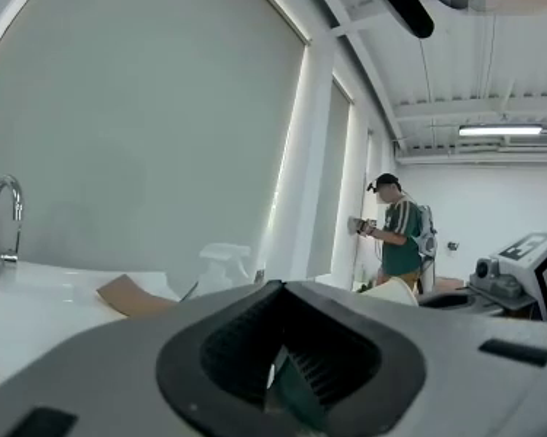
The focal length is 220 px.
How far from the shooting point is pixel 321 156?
1.520 meters

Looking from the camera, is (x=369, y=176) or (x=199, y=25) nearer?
(x=199, y=25)

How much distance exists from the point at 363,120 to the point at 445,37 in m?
1.248

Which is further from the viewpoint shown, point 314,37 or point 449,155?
point 449,155

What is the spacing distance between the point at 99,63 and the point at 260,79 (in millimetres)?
896

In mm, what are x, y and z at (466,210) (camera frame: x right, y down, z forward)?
(3123, 1, 2891)

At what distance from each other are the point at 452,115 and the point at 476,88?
48.3cm

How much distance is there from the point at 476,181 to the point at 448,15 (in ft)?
9.248

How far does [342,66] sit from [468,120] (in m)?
2.188

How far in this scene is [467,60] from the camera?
55.39 inches

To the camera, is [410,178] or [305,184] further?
[410,178]

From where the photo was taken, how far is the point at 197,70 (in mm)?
857

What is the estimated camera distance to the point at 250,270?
54.52 inches

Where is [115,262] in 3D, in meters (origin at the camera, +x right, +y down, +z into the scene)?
(-0.605, 0.192, 0.764)

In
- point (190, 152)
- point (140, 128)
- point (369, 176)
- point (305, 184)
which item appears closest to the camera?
point (140, 128)

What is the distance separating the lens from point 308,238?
1502 millimetres

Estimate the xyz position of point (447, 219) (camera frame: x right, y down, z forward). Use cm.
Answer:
(283.1, 11.9, 305.3)

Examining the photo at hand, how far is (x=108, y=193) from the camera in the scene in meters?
0.703

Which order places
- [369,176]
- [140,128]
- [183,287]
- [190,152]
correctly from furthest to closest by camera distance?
[369,176], [183,287], [190,152], [140,128]

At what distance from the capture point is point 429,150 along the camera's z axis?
10.180ft

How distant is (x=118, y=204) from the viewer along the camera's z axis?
74.1 centimetres

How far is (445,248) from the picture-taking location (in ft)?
9.988

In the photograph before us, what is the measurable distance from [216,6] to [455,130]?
141.55 inches
